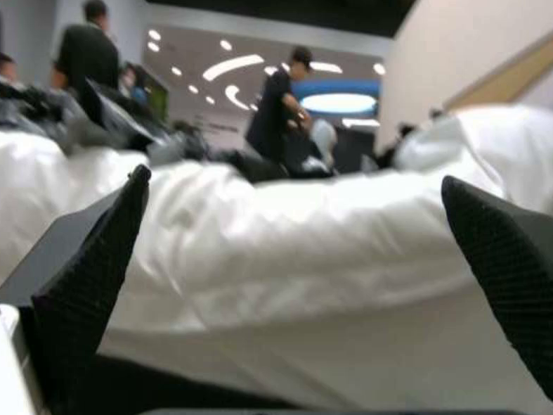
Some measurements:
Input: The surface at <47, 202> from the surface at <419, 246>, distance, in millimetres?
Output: 501 millimetres
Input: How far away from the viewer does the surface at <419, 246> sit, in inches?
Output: 17.0 inches
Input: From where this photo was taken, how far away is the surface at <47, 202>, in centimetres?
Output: 46.8 centimetres
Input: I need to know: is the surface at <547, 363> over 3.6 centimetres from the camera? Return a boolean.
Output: true
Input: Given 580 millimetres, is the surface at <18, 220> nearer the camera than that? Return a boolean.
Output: true
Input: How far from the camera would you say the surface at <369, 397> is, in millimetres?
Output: 444 millimetres
